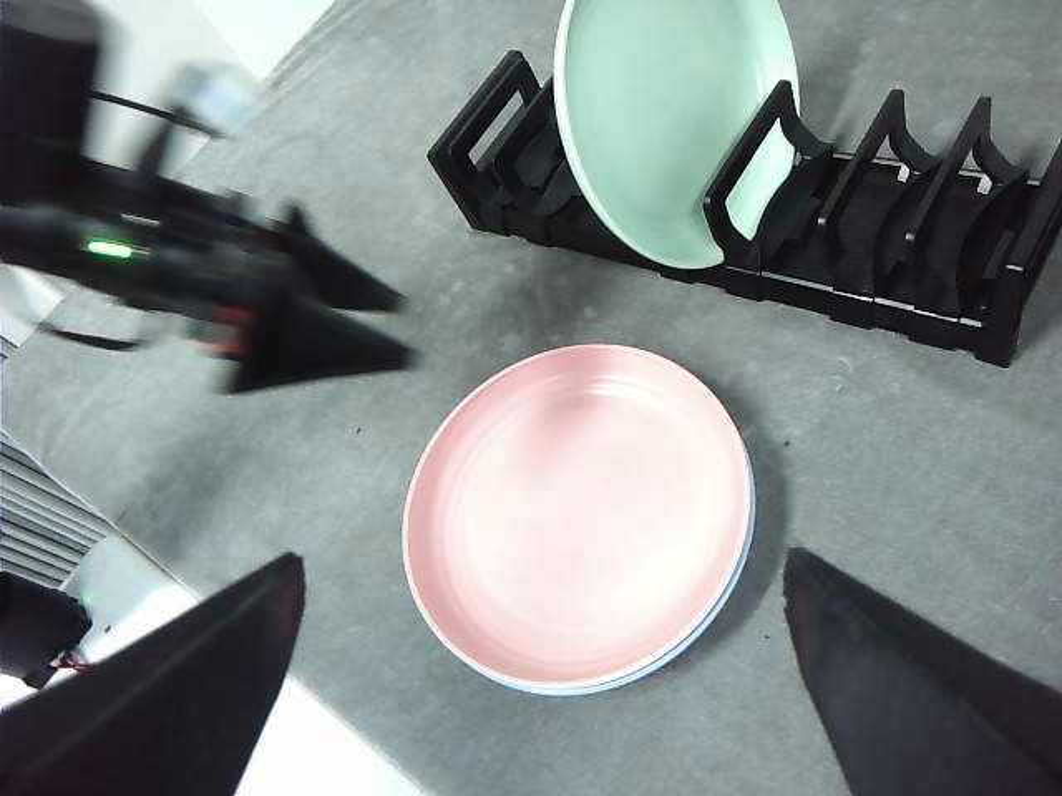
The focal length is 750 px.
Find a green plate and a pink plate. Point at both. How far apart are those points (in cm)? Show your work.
Green plate: at (661, 82), depth ~ 45.5 cm
Pink plate: at (576, 531), depth ~ 42.9 cm
Offset across the image ~ 27.4 cm
Depth offset = 45.5 - 42.9 = 2.6 cm
Distance = sqrt(offset across the image**2 + depth offset**2) = sqrt(27.4**2 + 2.6**2) = 27.5 cm
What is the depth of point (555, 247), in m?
0.573
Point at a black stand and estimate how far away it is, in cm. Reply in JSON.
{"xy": [923, 247], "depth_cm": 38.4}
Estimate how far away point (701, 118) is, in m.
0.479
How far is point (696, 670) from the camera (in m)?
0.374
